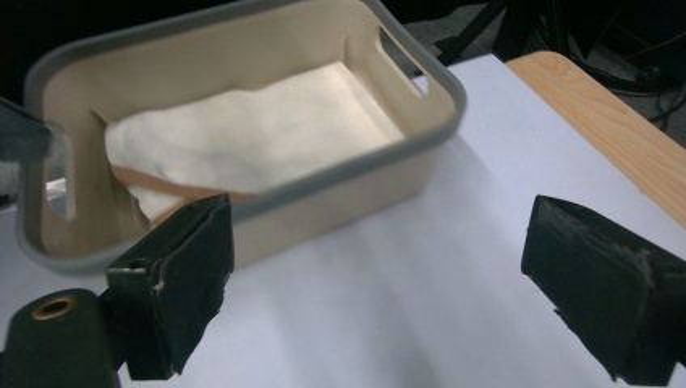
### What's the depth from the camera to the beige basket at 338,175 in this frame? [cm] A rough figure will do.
The beige basket at 338,175 sits about 20 cm away.

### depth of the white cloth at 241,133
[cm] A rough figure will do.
Roughly 31 cm.

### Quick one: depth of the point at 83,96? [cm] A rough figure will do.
It's roughly 28 cm from the lens.

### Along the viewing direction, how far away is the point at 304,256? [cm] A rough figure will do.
Estimated at 26 cm.

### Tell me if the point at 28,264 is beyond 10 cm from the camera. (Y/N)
Y

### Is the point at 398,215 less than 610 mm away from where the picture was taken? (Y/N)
Y

